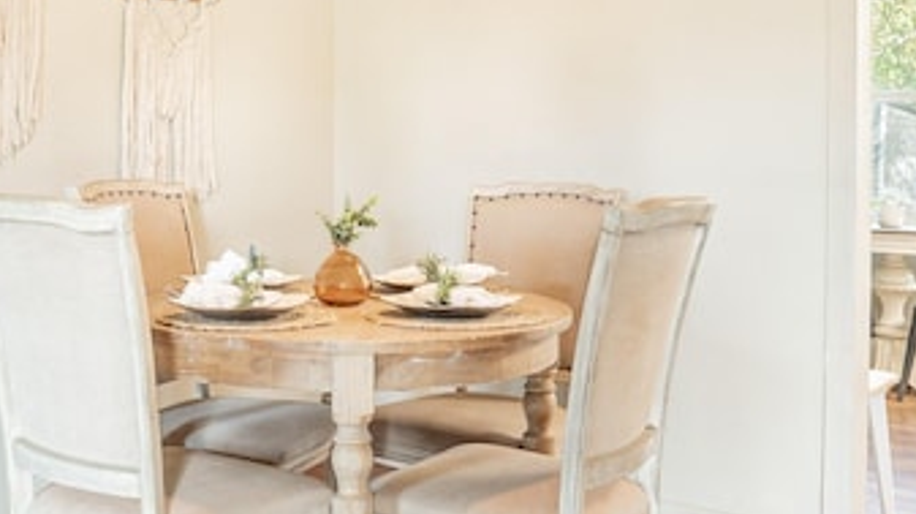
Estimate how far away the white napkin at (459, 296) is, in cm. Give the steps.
Opposite edges: (410, 292), (498, 296)
Real size ≈ 18.4 cm
Apparent size = sqrt((498 - 410)^2 + (296 - 292)^2) = 88 px
Focal length ≈ 1080 px
Depth = focal length * real size / apparent size = 1080 * 18.4 / 88 = 225.8 cm
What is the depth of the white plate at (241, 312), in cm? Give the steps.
Opposite edges: (178, 310), (308, 301)
Real size ≈ 26.3 cm
Apparent size = sqrt((308 - 178)^2 + (310 - 301)^2) = 130 px
Depth = focal length * real size / apparent size = 1080 * 26.3 / 130 = 218.5 cm
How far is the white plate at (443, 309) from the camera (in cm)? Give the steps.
Opposite edges: (383, 301), (515, 303)
Real size ≈ 27.5 cm
Apparent size = sqrt((515 - 383)^2 + (303 - 301)^2) = 132 px
Depth = focal length * real size / apparent size = 1080 * 27.5 / 132 = 225.0 cm
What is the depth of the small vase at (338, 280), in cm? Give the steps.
Opposite edges: (341, 245), (341, 307)
Real size ≈ 14.0 cm
Apparent size = 307 - 245 = 62 px
Depth = focal length * real size / apparent size = 1080 * 14.0 / 62 = 243.9 cm
